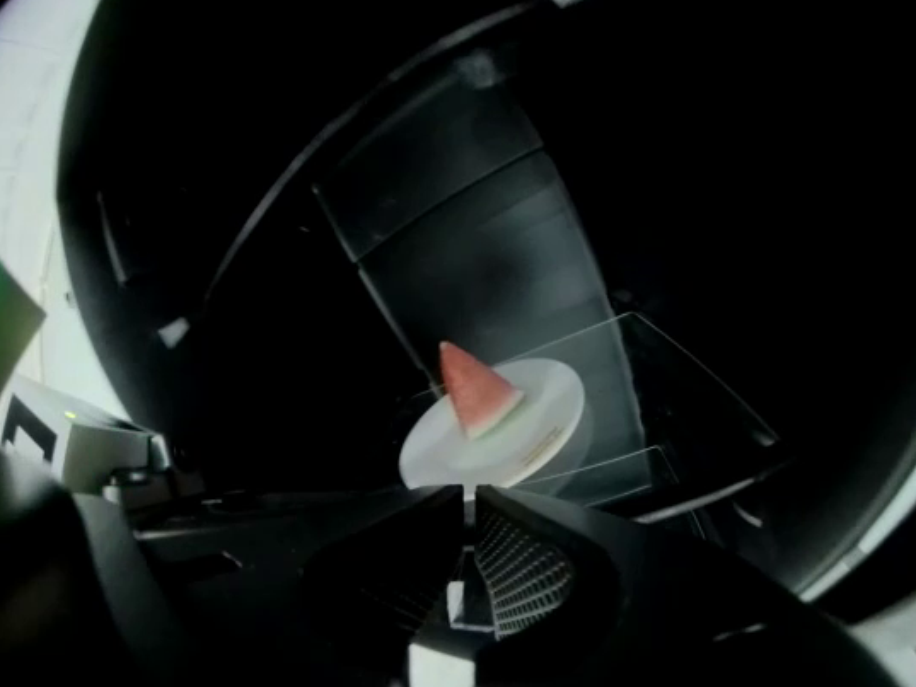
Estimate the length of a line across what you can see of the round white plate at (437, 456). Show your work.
Real size ≈ 14.7 cm
Edges: (407, 483), (580, 380)
Size in pixels = √((580 − 407)² + (483 − 380)²) = 201 px
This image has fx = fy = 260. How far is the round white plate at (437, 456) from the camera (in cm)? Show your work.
Depth = focal length × real size ÷ size in pixels = 260 × 14.7 ÷ 201 = 19.0 cm
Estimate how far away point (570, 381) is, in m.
0.186
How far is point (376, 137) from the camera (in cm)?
25.6
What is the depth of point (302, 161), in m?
0.099
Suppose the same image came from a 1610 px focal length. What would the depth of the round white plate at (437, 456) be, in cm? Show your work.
Depth = focal length × real size ÷ size in pixels = 1610 × 14.7 ÷ 201 = 117.7 cm
